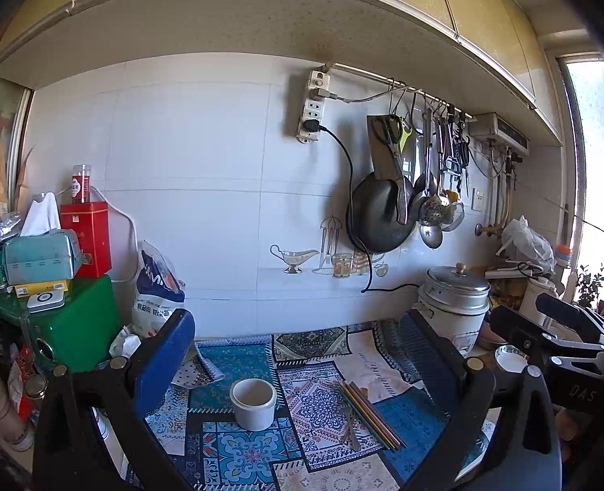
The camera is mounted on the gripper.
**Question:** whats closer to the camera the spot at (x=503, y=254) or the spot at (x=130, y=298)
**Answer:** the spot at (x=130, y=298)

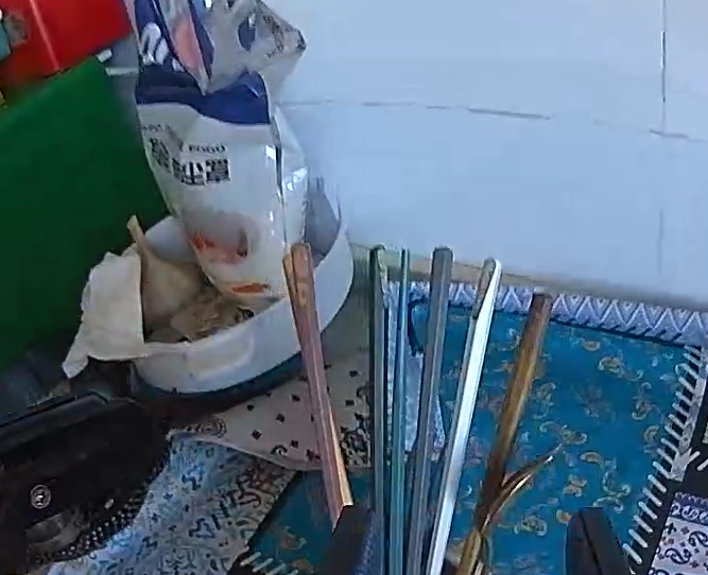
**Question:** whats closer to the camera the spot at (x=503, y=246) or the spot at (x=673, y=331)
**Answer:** the spot at (x=673, y=331)

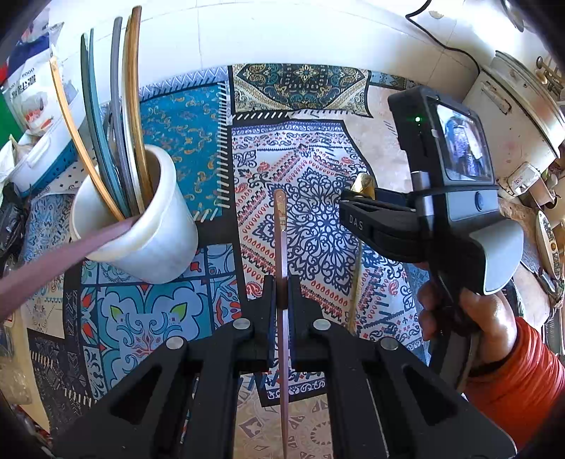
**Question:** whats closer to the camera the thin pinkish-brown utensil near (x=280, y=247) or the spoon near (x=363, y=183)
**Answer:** the thin pinkish-brown utensil

